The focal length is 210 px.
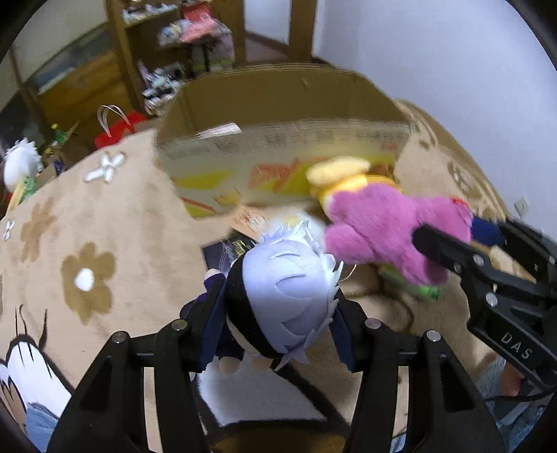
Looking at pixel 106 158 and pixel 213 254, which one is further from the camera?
pixel 106 158

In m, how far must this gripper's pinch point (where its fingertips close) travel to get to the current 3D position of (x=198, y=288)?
0.108

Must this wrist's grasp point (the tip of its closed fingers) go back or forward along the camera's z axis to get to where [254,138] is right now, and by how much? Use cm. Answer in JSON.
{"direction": "forward", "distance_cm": 3.4}

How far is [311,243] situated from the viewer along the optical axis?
0.119 m

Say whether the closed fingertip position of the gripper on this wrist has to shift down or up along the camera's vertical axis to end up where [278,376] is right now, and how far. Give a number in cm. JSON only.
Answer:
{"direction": "down", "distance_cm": 10.1}

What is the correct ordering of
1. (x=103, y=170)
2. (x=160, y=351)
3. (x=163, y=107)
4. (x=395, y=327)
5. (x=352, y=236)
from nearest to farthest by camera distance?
(x=160, y=351) < (x=352, y=236) < (x=395, y=327) < (x=103, y=170) < (x=163, y=107)

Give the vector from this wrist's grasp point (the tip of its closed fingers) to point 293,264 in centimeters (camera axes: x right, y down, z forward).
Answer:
(0.9, -1.6, -2.4)

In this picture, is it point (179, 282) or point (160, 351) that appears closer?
point (160, 351)

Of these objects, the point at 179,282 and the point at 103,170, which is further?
the point at 103,170

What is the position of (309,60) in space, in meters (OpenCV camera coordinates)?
(0.337, -1.664, 1.638)

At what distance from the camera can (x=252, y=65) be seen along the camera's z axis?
61.27 inches

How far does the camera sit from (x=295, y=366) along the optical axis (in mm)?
168

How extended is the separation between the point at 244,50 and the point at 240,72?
5.811 feet

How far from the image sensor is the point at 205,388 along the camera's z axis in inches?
5.99

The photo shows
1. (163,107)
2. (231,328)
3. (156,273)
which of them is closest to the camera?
(231,328)

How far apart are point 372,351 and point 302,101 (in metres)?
0.314

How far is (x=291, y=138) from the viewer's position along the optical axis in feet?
0.562

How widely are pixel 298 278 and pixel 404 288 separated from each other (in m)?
0.172

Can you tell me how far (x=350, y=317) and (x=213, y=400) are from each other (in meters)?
0.164

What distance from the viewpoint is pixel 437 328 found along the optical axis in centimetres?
18.0

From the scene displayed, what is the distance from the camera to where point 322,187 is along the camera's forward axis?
191 mm

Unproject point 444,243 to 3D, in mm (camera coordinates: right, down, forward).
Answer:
(101, 9, 99)

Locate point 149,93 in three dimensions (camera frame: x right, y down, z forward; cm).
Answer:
(-71.1, -75.5, 87.8)

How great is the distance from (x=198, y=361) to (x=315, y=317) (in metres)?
0.057

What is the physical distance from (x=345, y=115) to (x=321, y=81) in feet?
0.255

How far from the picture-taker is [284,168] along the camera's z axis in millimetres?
204

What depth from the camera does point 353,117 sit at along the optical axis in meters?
0.287
